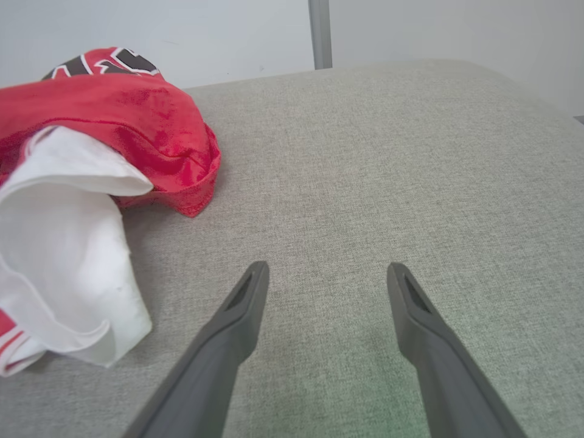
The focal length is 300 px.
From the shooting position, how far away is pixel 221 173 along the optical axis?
22.1cm

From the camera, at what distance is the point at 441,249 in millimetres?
157

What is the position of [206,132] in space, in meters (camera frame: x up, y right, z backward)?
(0.059, -0.058, -0.211)

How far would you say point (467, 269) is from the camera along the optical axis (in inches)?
5.80

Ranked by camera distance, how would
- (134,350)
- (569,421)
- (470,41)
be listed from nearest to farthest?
(569,421), (134,350), (470,41)

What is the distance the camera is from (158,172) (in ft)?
0.612

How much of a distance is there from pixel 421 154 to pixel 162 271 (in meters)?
0.190

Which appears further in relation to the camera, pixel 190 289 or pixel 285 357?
pixel 190 289

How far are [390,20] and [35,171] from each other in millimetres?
664

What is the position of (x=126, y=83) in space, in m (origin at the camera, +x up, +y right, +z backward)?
(0.080, -0.097, -0.182)

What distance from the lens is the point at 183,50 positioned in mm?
554

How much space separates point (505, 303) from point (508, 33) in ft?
2.443

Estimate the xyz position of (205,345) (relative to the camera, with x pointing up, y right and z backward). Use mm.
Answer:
(-30, -21, -74)

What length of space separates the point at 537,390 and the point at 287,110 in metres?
0.266

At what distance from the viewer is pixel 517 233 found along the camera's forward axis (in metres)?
0.158

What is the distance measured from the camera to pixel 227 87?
344mm

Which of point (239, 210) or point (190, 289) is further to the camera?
point (239, 210)

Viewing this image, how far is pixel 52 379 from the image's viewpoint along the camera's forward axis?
14.2 cm

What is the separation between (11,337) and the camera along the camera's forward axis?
0.139 meters

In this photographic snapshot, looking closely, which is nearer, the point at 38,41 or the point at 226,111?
the point at 226,111

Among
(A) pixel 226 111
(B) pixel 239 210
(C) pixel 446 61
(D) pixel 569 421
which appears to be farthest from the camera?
(C) pixel 446 61

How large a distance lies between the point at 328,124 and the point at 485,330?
0.639 ft

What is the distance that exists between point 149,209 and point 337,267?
129mm
